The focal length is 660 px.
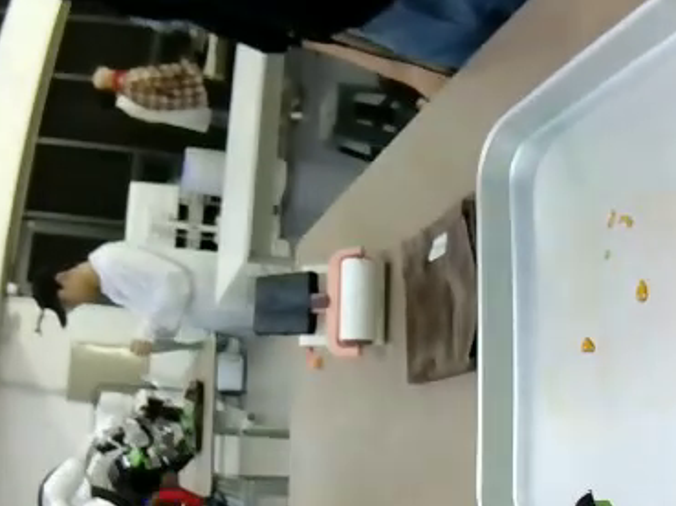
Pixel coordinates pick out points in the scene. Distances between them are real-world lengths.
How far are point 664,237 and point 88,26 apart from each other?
21.583 ft

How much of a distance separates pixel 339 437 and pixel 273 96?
1.399 m

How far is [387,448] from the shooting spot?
78.1 centimetres

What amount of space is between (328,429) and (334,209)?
0.355 metres

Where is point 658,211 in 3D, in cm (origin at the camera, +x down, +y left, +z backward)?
(-3.0, -20.5, -39.7)

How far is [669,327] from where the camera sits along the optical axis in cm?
37.5

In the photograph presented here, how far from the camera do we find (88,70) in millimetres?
5943

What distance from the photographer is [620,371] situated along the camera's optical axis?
1.350 feet

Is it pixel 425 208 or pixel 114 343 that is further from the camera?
pixel 114 343

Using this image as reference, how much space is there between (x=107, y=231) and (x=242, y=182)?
13.535ft

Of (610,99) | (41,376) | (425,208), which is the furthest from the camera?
(41,376)

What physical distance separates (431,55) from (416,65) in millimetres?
49

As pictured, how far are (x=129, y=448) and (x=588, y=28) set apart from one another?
3.390ft

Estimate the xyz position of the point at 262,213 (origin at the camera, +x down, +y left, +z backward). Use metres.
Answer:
(-0.121, 0.228, -2.027)

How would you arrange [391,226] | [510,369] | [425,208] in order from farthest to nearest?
[391,226] > [425,208] > [510,369]

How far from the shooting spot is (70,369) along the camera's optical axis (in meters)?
5.681

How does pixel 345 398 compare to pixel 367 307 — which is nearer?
pixel 367 307

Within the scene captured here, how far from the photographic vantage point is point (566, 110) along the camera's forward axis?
505 mm

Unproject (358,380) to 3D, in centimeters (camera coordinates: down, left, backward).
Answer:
(17.3, -2.7, -90.2)

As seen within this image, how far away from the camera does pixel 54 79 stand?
584.8cm

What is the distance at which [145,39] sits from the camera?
20.080 feet

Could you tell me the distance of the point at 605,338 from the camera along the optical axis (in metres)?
0.431
